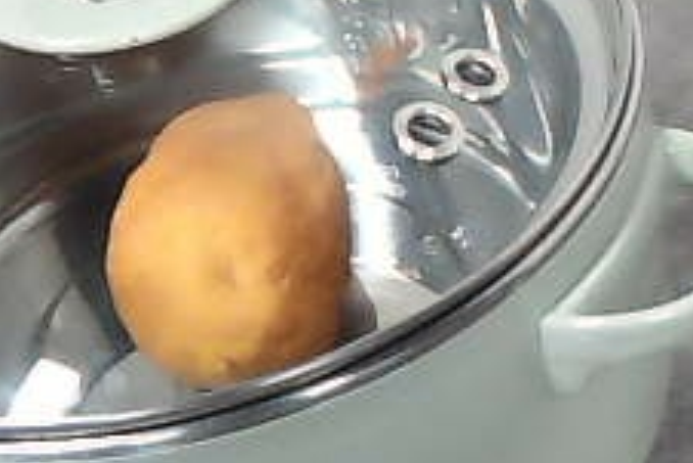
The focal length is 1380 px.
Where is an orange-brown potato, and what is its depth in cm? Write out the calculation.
Position in the image: (228, 231)
Edges: (108, 261), (347, 221)
Size in the image = √((347 - 108)² + (261 - 221)²) = 242 px
True size ≈ 6.4 cm
Depth = focal length · true size / size in the image = 1380 · 6.4 / 242 = 36.5 cm
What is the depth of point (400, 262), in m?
0.433
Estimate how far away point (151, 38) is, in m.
0.307
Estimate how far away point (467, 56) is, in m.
0.398
